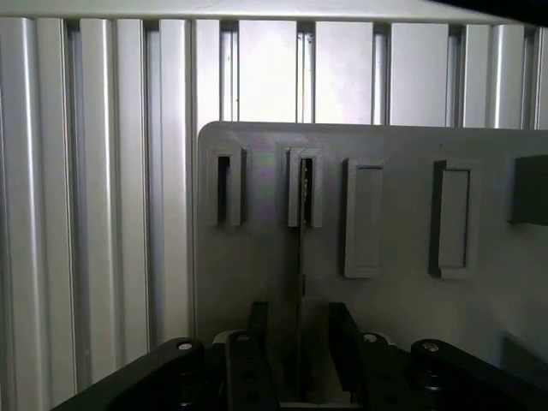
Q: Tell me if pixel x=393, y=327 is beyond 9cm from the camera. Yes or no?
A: yes
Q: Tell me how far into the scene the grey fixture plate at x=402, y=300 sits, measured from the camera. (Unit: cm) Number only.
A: 17.4
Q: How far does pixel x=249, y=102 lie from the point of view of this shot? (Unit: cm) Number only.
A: 17.4
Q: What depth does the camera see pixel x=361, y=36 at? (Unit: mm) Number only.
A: 174
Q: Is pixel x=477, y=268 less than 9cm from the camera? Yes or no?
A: no
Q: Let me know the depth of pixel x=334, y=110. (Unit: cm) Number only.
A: 17.5
